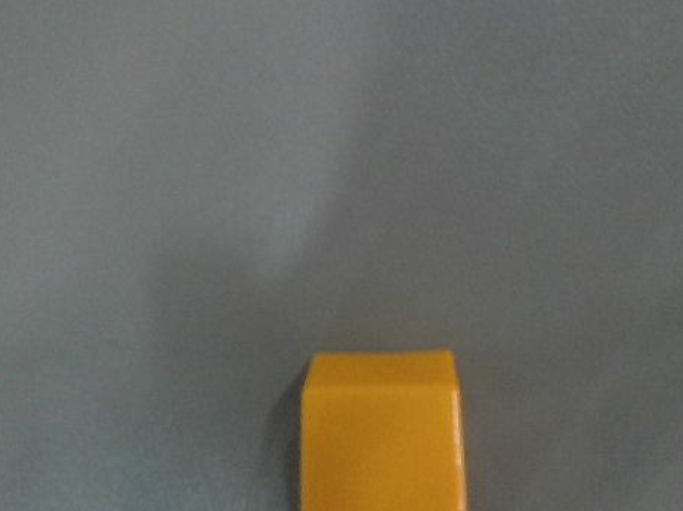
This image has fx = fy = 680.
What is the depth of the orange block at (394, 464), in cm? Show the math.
Actual size ≈ 3.3 cm
Opposite edges: (298, 467), (465, 463)
Size in the image = √((465 − 298)² + (467 − 463)²) = 167 px
Distance from the camera = focal length × actual size ÷ size in the image = 680 × 3.3 ÷ 167 = 13.4 cm
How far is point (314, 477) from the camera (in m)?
0.134
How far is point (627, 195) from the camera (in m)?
0.145
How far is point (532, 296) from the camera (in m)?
0.151
